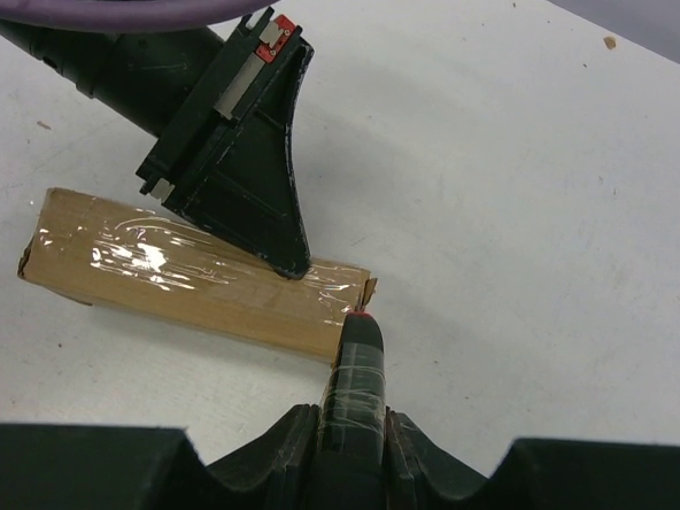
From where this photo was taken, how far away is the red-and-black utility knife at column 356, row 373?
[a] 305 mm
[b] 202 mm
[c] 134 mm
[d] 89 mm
c
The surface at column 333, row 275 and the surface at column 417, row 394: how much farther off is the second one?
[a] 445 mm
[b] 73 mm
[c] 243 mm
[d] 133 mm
b
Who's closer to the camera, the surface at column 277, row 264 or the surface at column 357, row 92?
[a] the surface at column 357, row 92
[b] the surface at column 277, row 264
b
